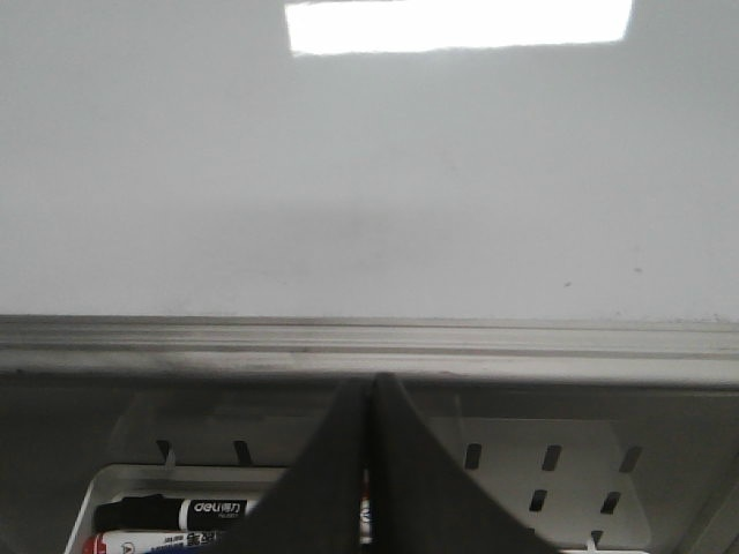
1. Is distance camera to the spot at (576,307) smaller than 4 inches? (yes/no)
No.
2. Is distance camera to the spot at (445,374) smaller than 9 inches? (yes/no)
Yes.
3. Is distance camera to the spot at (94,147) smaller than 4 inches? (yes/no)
No.
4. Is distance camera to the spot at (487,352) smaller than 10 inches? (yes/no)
Yes.
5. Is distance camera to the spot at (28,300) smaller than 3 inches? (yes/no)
No.
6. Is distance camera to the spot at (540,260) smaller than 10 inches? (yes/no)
Yes.
